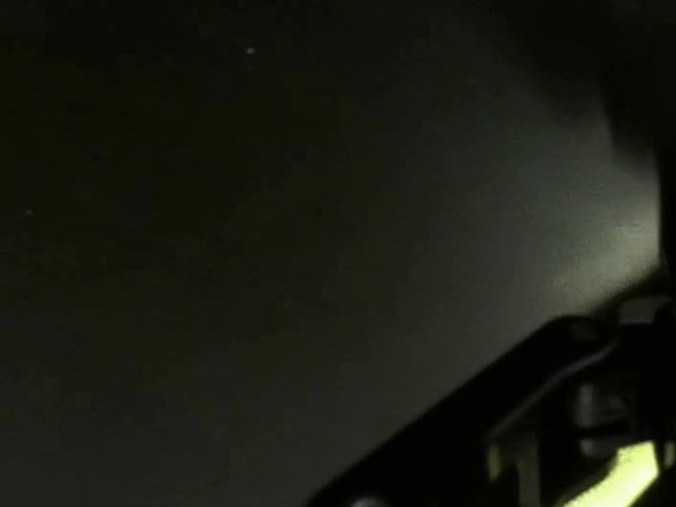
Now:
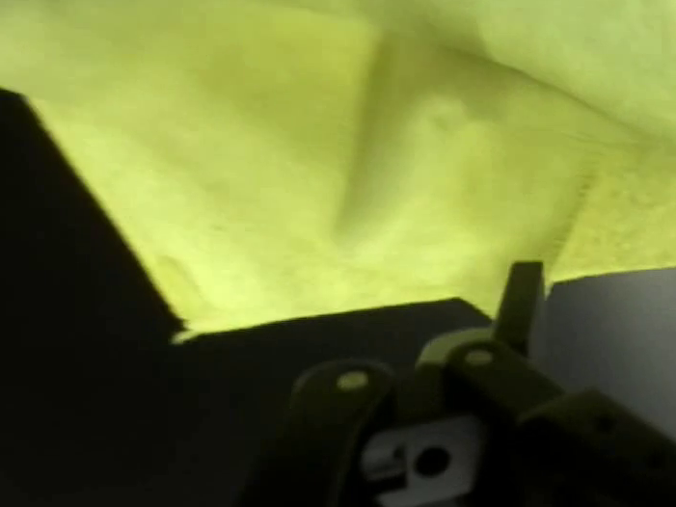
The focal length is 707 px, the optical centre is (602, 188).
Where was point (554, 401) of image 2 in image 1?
on the gripper
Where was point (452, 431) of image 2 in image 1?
on the gripper
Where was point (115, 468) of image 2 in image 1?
out of view
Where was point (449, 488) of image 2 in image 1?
on the gripper
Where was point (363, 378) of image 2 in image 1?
on the gripper
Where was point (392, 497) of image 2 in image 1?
on the gripper
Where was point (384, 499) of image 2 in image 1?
on the gripper
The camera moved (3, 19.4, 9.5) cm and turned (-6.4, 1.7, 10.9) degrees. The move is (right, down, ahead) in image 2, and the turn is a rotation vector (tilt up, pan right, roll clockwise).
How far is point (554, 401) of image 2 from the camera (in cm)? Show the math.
Match in image 1: it moves with the camera, so can't triangulate
Depth by eye ≈ 9.6 cm
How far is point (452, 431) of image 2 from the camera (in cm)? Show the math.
Match in image 1: it moves with the camera, so can't triangulate
Depth by eye ≈ 11.0 cm
